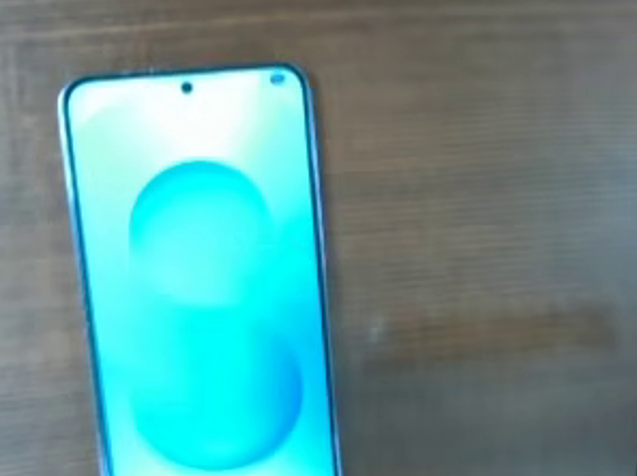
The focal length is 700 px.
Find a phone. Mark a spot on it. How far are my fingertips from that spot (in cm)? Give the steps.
Where the fingertips would meet: at (304, 446), depth ≈ 9.5 cm
Phone: at (187, 142), depth ≈ 20.0 cm
Forward = object depth - fingertip depth = 20.0 - 9.5 = 10.5 cm
Right of the fingertips ≈ -3.5 cm
Down from the fingertips ≈ -5.0 cm
Total distance = √(forward² + right² + down²) = √(10.5² + (-3.5)² + (-5.0)²) = 12.1 cm
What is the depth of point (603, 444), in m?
0.238
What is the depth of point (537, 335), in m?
0.230
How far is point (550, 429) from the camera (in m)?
0.234
